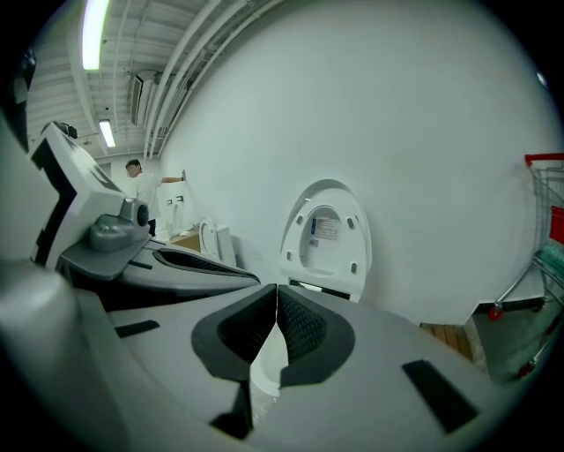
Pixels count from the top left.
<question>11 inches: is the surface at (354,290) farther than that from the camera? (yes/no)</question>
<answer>yes</answer>
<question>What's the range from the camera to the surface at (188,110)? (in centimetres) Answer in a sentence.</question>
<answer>From the lens, the surface at (188,110) is about 156.0 centimetres away.</answer>
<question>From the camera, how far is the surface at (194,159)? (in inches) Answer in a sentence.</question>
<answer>Measured from the camera, the surface at (194,159) is 63.1 inches away.</answer>
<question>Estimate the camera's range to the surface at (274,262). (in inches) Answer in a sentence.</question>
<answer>The surface at (274,262) is at a depth of 41.1 inches.</answer>
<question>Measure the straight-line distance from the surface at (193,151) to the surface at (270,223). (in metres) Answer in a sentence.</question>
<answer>From the surface at (193,151) to the surface at (270,223) it is 1.667 metres.</answer>
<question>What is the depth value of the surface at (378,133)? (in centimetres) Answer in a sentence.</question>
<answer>The surface at (378,133) is at a depth of 47.0 centimetres.</answer>
